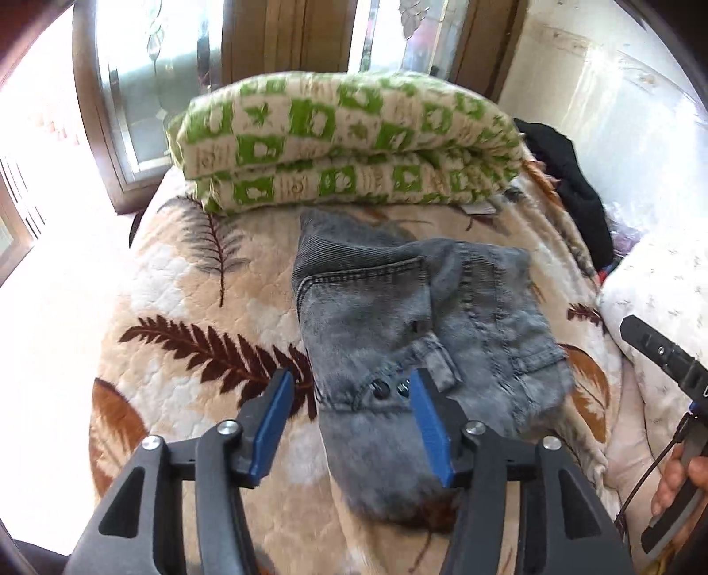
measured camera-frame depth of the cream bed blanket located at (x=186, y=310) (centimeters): 22
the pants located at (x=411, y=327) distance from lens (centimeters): 20
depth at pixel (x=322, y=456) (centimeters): 18
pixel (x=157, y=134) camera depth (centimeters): 68
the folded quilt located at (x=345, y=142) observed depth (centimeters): 23
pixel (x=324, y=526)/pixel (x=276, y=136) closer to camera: pixel (x=324, y=526)
